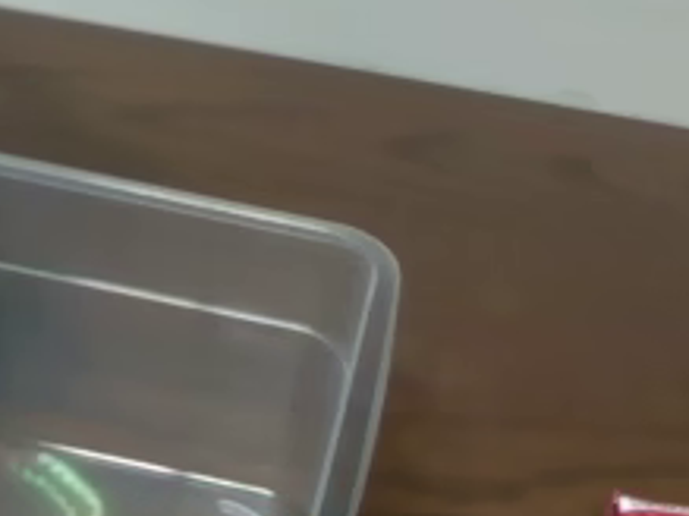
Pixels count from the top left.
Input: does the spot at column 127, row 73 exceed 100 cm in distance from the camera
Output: no
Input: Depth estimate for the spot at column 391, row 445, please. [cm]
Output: Estimated at 35.2 cm.
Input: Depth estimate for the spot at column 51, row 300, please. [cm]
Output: That's 30.0 cm.
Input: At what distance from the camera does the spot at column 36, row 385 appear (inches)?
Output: Depth: 12.8 in.
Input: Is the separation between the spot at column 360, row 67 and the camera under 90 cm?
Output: yes
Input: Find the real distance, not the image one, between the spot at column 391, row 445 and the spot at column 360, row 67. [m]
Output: It comes to 0.311 m.
